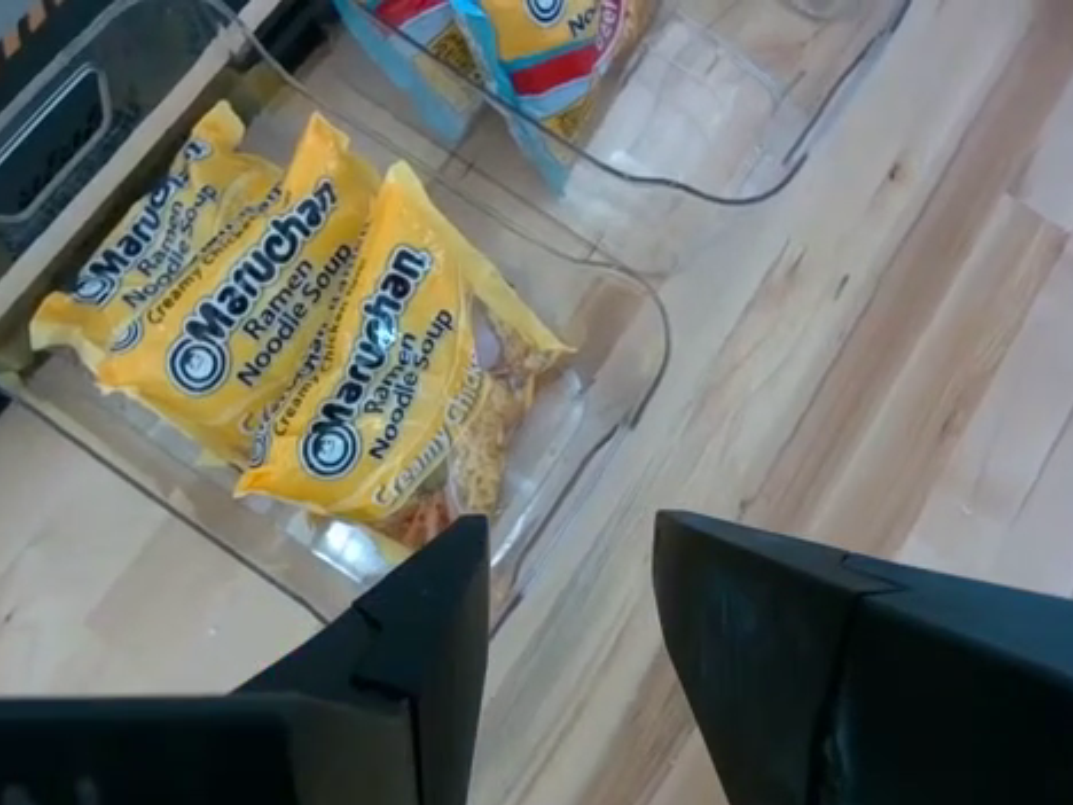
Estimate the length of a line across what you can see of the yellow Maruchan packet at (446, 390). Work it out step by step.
True size ≈ 9.0 cm
Edge pixels: (328, 333), (514, 423)
Size in pixels = √((514 - 328)² + (423 - 333)²) = 207 px
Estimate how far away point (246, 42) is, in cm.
38.1
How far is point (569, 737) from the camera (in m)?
0.344
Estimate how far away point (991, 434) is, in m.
0.389
